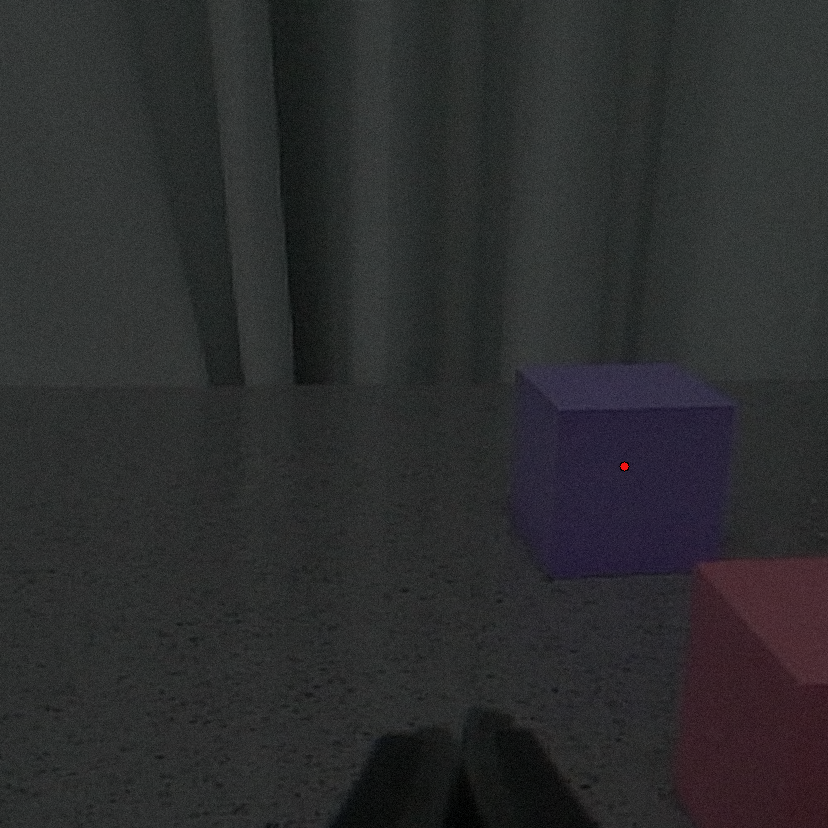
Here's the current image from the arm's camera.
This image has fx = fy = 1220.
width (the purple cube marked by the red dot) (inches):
3.1
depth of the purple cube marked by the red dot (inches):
15.8
